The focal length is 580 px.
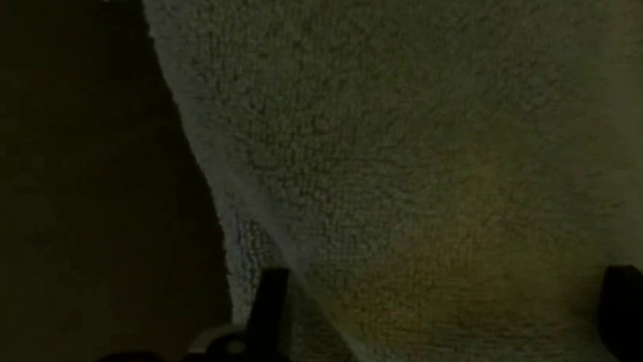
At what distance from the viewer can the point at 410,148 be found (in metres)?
0.157

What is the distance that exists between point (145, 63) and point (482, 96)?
10.3cm

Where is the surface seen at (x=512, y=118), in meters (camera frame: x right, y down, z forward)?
(0.054, -0.017, 0.162)

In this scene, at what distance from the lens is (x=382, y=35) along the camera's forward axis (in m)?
0.156

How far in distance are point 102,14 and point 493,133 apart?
0.402ft

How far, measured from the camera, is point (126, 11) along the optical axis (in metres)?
0.183

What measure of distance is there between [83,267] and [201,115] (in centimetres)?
7.3

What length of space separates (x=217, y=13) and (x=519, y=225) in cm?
9.9

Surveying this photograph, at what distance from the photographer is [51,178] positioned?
0.185 metres

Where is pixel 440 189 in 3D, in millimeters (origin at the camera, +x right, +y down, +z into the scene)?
(33, 2, 158)

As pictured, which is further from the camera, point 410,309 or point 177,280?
point 177,280

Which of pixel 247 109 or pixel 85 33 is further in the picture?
pixel 85 33

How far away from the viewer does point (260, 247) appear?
0.529 feet

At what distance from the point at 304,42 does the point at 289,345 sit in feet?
0.261

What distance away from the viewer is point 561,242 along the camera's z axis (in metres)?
0.163

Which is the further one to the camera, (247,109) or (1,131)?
(1,131)

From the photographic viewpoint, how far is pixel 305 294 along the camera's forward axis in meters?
0.160

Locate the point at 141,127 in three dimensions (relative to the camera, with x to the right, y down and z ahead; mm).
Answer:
(-57, -17, 186)

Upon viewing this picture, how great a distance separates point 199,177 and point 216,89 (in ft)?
0.149

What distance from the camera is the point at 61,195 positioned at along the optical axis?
7.30 inches

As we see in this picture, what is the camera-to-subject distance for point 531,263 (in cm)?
16.1
